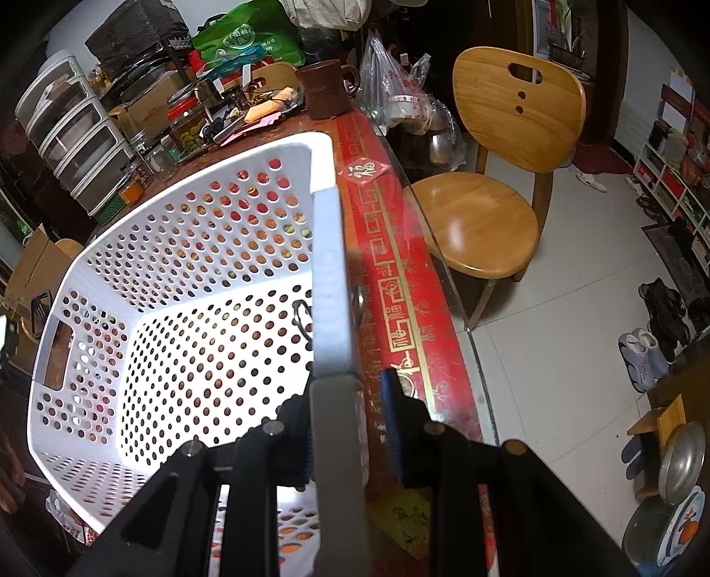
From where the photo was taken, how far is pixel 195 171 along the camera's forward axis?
472 mm

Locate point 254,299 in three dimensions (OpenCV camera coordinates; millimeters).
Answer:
(-85, -5, 228)

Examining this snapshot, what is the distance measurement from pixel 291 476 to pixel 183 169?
69.5 centimetres

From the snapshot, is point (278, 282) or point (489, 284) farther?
point (489, 284)

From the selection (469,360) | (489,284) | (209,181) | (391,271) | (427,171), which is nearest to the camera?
(209,181)

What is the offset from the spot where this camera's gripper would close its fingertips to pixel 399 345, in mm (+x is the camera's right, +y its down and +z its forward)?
(33, -8, 63)

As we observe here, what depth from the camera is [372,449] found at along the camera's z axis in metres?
0.160

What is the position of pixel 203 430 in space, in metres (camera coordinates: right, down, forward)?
(-0.119, 0.100, 0.179)

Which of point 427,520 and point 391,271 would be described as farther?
point 391,271

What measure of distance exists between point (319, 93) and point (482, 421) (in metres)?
0.544

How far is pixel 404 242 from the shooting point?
238 mm

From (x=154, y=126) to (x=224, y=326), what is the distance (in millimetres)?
1092

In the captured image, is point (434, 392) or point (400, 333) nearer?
point (434, 392)

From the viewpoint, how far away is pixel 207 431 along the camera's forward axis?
0.181 m

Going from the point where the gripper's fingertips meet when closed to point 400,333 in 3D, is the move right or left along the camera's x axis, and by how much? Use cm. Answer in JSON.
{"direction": "right", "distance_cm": 3.5}

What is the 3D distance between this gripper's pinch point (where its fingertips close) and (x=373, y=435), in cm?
6.2

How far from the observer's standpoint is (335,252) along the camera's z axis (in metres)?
0.078

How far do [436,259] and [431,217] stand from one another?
56.9cm

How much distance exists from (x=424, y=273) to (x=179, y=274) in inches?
8.66

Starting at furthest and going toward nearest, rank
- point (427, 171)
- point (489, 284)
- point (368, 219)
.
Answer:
point (427, 171)
point (489, 284)
point (368, 219)

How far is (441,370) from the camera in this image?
0.581 ft

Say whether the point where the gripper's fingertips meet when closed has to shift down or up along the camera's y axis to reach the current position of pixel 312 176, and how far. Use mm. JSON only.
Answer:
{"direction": "up", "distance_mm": 89}

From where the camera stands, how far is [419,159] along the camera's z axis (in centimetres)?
83.3

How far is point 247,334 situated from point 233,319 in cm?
2.5

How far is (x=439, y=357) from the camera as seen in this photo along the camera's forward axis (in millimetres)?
182

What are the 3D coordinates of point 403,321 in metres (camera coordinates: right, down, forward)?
(0.038, 0.011, 0.201)

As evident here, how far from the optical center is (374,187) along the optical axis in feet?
0.941
